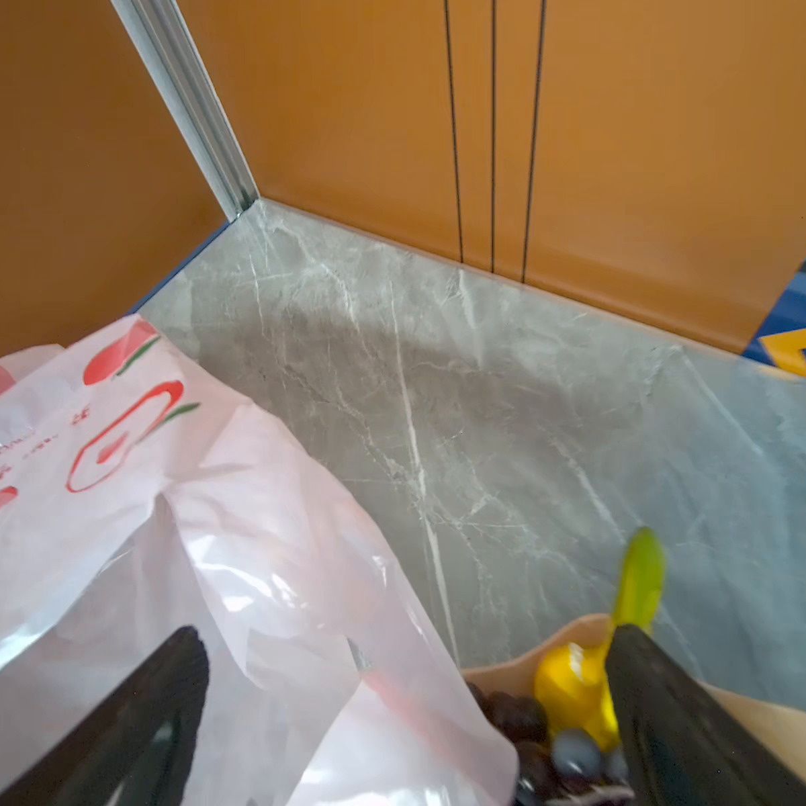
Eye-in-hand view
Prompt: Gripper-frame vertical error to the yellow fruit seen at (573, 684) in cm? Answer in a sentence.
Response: According to the wrist camera, the yellow fruit seen at (573, 684) sits relative to the claw's center line at 10.8 centimeters down.

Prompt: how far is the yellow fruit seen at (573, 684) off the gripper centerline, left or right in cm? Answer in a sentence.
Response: The off-center distance of the yellow fruit seen at (573, 684) from the gripper centerline is 6.9 centimeters to the right.

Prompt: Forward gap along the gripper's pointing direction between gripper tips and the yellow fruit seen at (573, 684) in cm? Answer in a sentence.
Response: Counting only the direction the gripper points, the yellow fruit seen at (573, 684) is ahead of the jaw tips by 6.3 centimeters.

